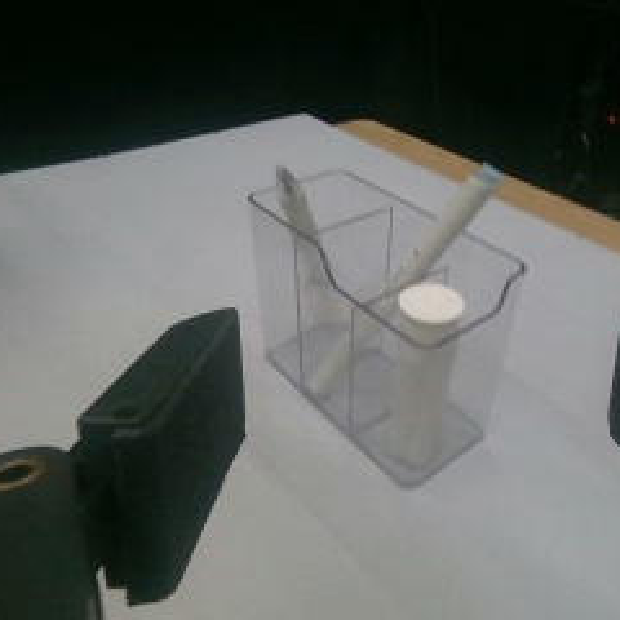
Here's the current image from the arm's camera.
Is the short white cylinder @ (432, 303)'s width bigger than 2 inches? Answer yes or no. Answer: no
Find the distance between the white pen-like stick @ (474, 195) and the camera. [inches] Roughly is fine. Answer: about 9 inches
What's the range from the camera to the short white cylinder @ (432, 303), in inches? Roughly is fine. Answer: about 9 inches
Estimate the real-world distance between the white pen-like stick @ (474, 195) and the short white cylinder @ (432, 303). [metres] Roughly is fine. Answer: about 0.05 metres
